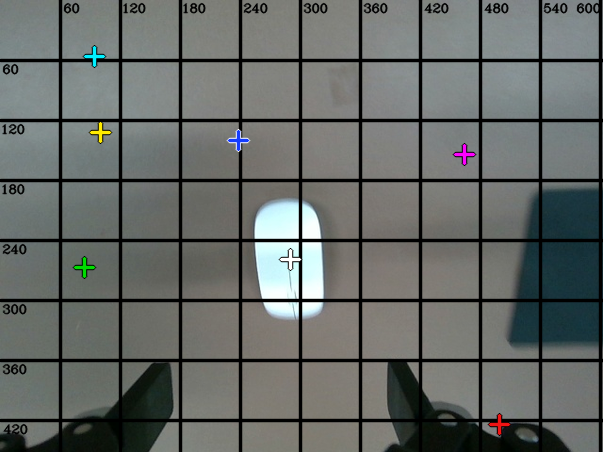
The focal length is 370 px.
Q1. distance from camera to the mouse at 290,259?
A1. Approximately 12.7 inches.

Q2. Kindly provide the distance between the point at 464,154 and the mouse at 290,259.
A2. Approximately 6.8 inches.

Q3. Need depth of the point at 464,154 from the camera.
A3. Approximately 12.0 inches.

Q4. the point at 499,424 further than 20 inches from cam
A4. No.

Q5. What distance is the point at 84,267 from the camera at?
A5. Approximately 13.5 inches.

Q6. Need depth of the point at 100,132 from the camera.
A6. Approximately 11.9 inches.

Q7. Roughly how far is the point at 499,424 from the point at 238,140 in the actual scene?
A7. Approximately 15.9 inches.

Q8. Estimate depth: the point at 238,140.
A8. Approximately 11.9 inches.

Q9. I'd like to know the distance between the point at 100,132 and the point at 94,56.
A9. Approximately 2.3 inches.

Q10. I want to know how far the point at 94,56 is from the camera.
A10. Approximately 11.2 inches.

